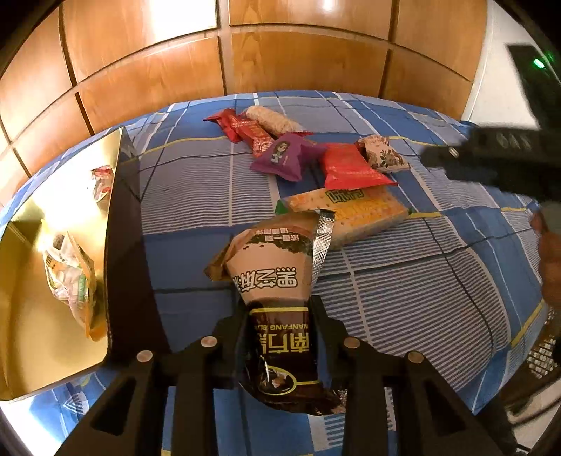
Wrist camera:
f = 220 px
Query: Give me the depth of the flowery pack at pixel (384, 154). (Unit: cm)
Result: 18.8 centimeters
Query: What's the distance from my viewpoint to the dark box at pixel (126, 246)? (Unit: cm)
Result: 10.9 centimeters
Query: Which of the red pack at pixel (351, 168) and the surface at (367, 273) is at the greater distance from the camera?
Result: the red pack at pixel (351, 168)
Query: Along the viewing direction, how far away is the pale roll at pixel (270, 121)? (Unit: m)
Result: 0.237 meters
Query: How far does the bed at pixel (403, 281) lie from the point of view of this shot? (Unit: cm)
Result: 13.3 centimeters
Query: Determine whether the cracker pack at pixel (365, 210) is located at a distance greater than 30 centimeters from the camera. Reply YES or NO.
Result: NO
